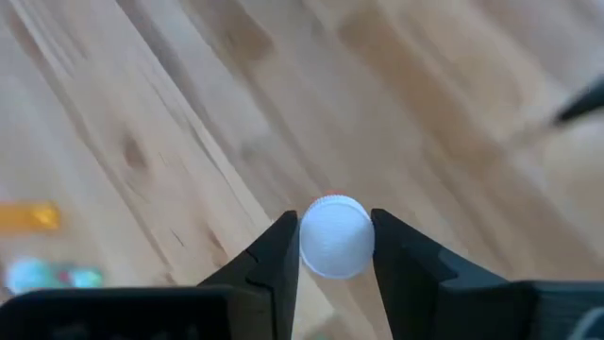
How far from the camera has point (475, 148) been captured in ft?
0.724

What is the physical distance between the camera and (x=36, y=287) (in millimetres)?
246

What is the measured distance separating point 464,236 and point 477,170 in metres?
0.048

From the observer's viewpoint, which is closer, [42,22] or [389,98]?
[389,98]

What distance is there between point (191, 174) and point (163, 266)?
0.255 feet

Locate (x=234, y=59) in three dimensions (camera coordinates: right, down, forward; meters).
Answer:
(-0.063, -0.096, 0.261)

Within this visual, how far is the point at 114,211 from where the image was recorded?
261mm

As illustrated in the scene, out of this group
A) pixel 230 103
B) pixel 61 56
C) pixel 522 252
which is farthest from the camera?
pixel 61 56

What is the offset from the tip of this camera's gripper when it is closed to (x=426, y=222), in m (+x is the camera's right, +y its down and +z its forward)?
(0.074, 0.018, 0.110)

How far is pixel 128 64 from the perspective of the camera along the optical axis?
0.912ft

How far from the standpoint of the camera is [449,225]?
216 millimetres

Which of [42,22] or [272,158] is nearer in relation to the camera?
[272,158]

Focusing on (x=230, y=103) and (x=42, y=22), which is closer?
(x=230, y=103)

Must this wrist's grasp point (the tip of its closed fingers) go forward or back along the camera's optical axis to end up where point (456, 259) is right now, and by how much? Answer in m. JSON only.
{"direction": "back", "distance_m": 0.039}

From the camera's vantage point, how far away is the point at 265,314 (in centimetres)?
5.5

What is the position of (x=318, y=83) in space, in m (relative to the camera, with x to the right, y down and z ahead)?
(0.008, -0.070, 0.247)

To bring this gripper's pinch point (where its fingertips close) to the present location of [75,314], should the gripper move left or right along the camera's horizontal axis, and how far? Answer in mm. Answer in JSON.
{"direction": "left", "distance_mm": 38}

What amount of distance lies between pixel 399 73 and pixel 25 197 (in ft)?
1.139

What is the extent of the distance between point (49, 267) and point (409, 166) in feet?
1.027

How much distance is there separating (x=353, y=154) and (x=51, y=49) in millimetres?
309

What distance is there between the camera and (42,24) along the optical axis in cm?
30.0

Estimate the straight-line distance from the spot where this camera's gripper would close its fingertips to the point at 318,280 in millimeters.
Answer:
132

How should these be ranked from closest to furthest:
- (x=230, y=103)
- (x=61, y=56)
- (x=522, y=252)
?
1. (x=522, y=252)
2. (x=230, y=103)
3. (x=61, y=56)

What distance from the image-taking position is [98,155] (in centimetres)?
27.0

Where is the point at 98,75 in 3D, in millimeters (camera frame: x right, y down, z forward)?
(-195, -89, 282)

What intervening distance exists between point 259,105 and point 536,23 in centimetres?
21.9

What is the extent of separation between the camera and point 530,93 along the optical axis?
219 mm
